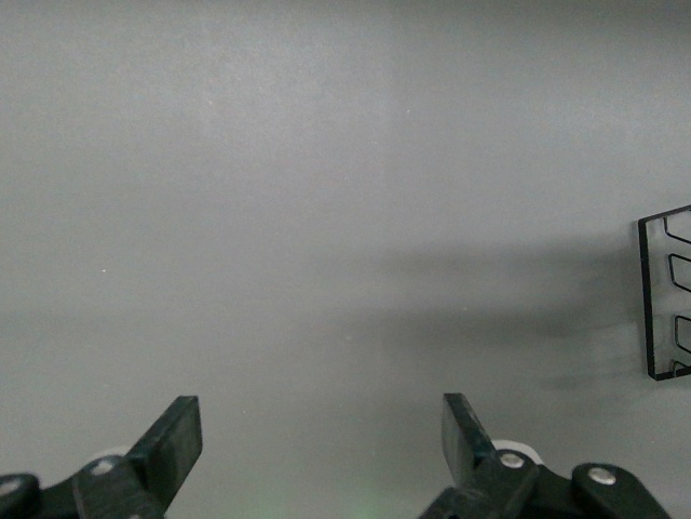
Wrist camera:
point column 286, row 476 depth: 61.0 centimetres.
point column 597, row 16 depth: 46.0 centimetres.
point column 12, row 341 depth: 55.6 centimetres.
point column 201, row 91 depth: 47.9 centimetres.
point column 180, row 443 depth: 13.5 centimetres.
